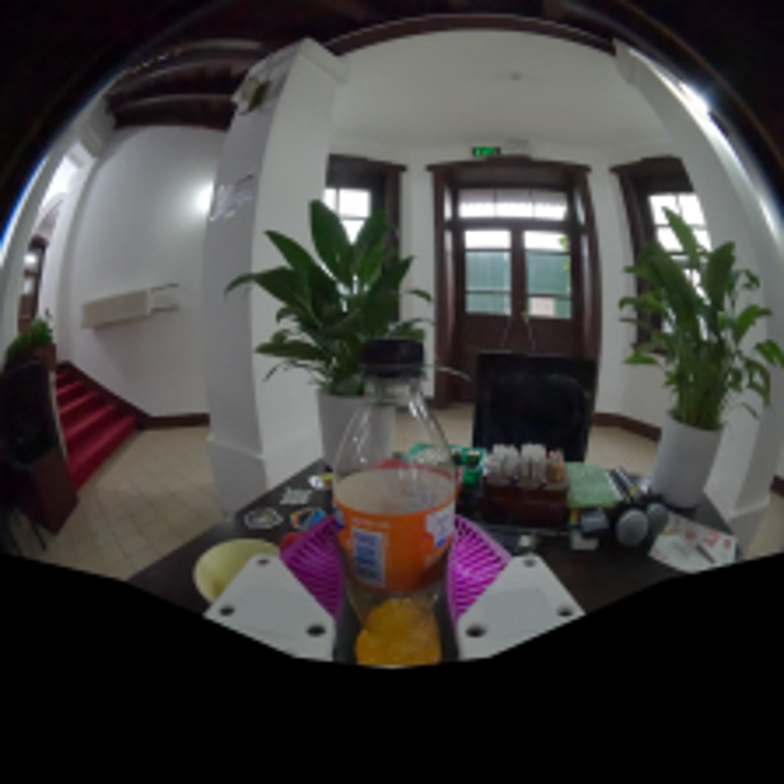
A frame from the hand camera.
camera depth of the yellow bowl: 236 millimetres.
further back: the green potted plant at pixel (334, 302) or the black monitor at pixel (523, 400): The black monitor.
